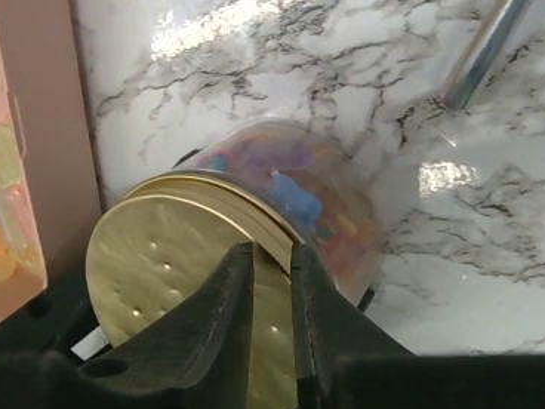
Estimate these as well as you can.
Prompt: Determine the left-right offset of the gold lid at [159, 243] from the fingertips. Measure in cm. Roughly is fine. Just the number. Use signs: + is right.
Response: -3

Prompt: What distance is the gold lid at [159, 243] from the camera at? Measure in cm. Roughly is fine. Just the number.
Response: 17

